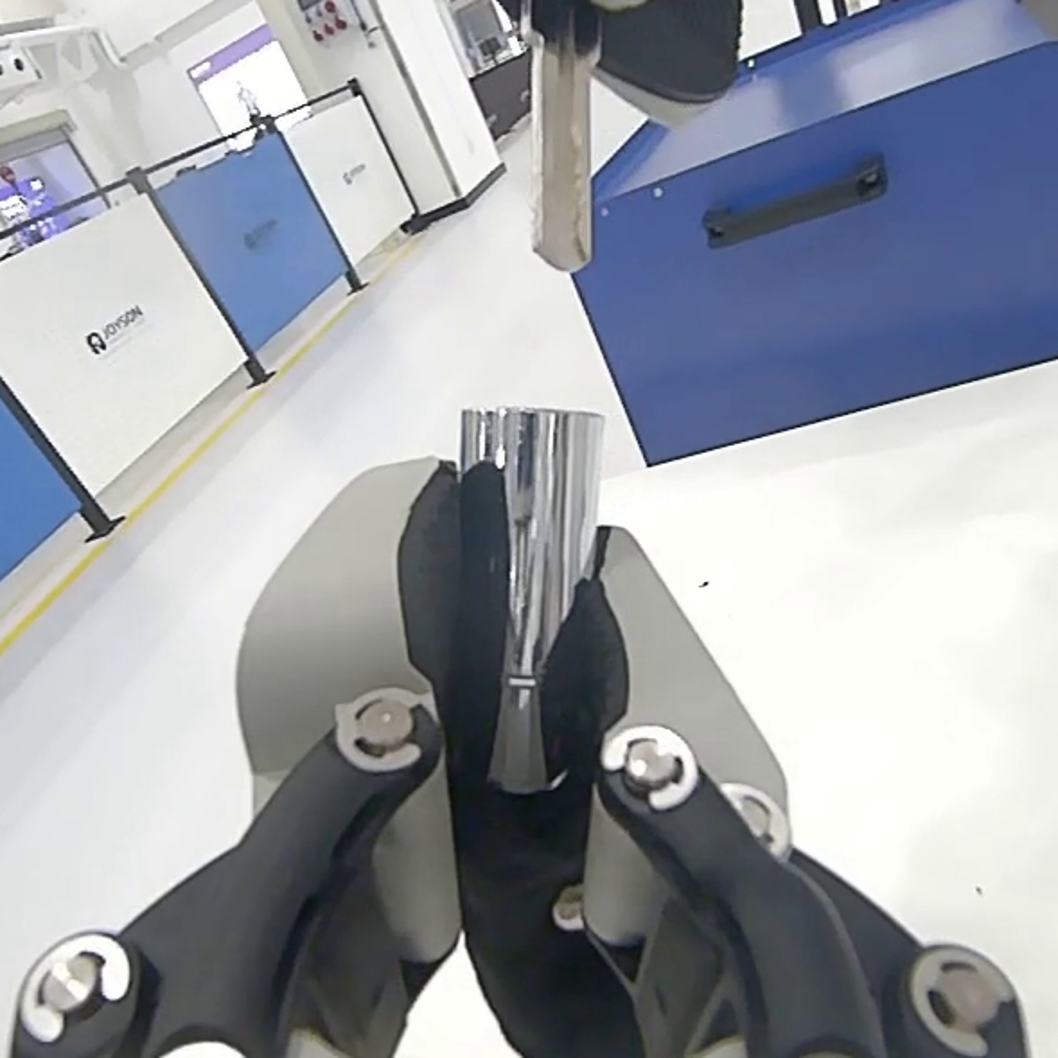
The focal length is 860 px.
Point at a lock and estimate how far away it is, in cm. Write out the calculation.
Location: (532, 537)
Edge pixels: (506, 792), (533, 408)
Size in pixels = √((533 − 506)² + (792 − 408)²) = 385 px
Real size ≈ 4.9 cm
Depth = focal length × real size / size in pixels = 860 × 4.9 / 385 = 10.9 cm
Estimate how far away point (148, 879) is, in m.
1.59
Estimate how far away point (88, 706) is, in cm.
229.5
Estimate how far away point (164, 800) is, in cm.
177.7
